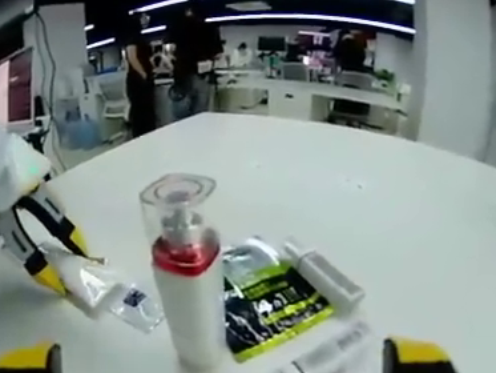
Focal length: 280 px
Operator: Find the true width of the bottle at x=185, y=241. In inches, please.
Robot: 1.7
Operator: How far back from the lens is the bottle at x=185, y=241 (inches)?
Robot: 6.4
